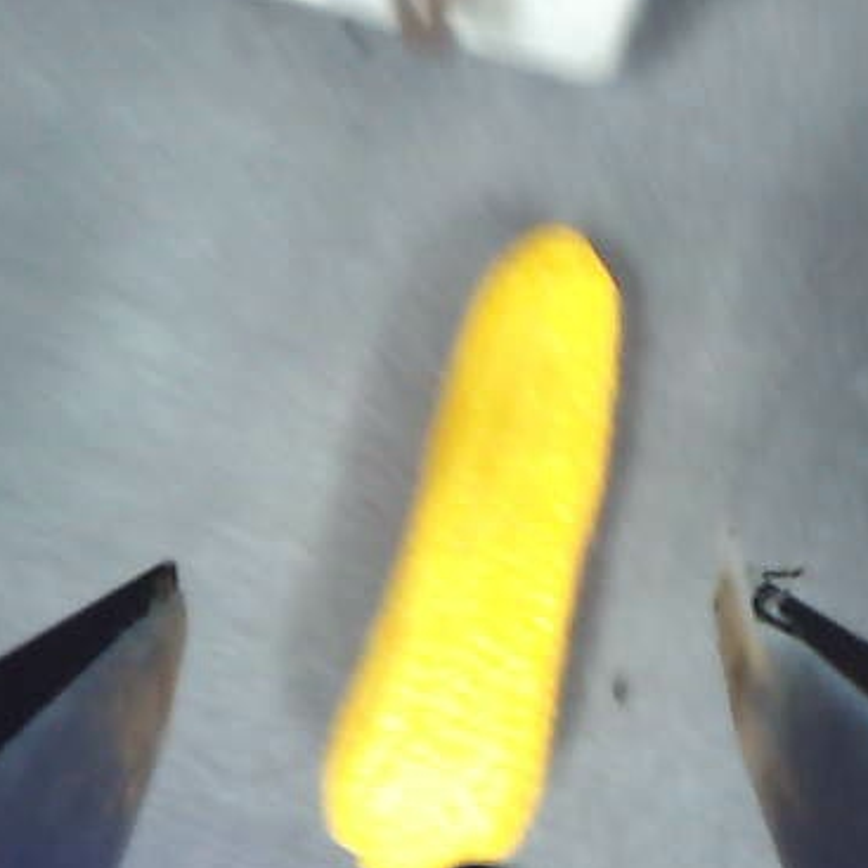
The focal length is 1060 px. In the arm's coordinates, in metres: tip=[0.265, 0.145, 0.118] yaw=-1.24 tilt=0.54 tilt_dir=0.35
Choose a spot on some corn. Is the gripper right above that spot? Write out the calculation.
Corn: at (486, 559)
Going straight down, the gripper lands at: (458, 585)
Offset right in the image ≈ 0.005 m
Offset up in the image ≈ 0.006 m
Image right, in the arm's axes = (cos(yaw), sin(yaw)) = (cos(-1.24), sin(-1.24)) = (0.325, -0.946)
Image up, in the arm's axes = (-sin(yaw), cos(yaw)) = (0.946, 0.325)
Move = offset right * image right + offset up * image up = 0.005 * (0.325, -0.946) + 0.006 * (0.946, 0.325) = (0.007, -0.003) m
Target = tip + move = (0.265, 0.145) + (0.007, -0.003) = (0.272, 0.142) m
Distance to move = sqrt(0.007^2 + (-0.003)^2) = 0.008 m
Lined up (within 0.02 m)? 0.008 < 0.02, so yes
